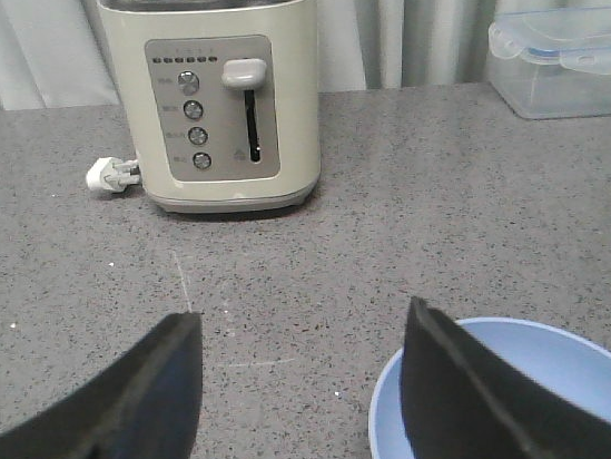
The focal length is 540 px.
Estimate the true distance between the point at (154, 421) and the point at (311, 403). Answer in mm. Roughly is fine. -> 239 millimetres
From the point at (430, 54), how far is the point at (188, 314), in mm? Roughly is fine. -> 616 millimetres
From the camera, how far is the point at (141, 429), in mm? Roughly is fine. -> 82 millimetres
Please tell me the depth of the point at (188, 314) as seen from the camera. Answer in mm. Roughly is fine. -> 110 millimetres
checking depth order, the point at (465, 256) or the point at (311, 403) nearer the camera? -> the point at (311, 403)
